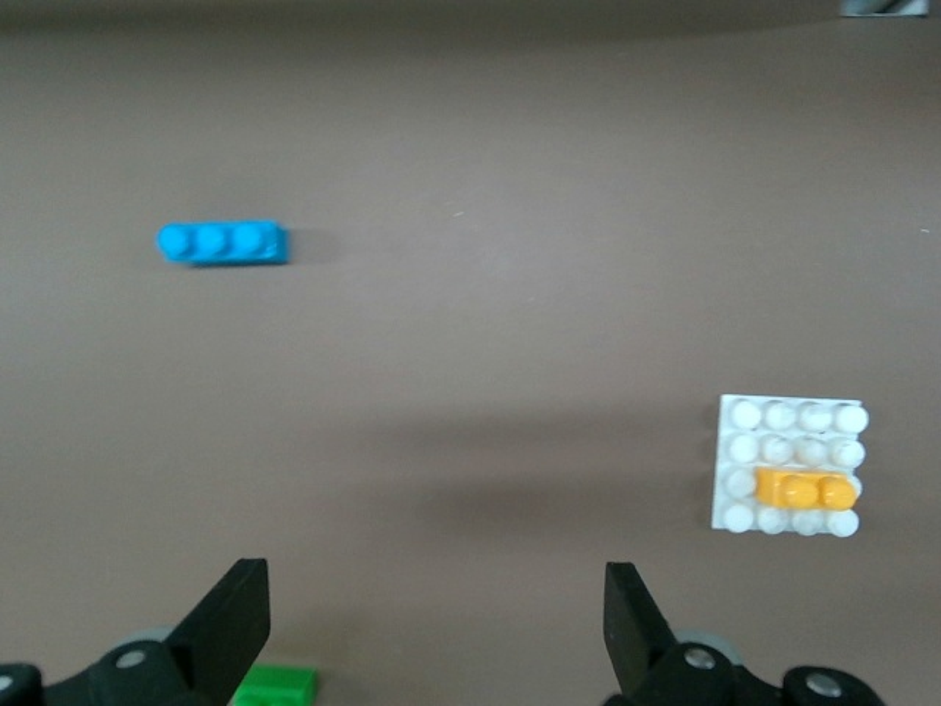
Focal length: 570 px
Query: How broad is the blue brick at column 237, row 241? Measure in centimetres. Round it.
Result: about 4 cm
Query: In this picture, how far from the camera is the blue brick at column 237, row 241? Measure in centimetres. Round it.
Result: about 48 cm
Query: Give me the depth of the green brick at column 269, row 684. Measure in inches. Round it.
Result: about 21 in
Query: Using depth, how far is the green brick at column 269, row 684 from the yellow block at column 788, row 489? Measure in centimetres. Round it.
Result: about 50 cm
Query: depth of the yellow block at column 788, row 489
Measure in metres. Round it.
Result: about 0.48 m
